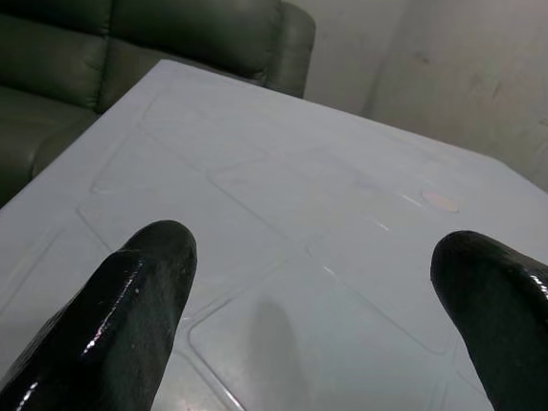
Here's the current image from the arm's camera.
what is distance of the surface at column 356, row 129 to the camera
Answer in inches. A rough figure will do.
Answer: 28in
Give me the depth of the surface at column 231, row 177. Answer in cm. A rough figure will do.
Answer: 34cm
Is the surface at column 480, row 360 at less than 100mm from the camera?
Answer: yes
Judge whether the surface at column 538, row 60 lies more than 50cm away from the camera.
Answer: yes
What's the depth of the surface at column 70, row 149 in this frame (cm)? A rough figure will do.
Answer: 29cm
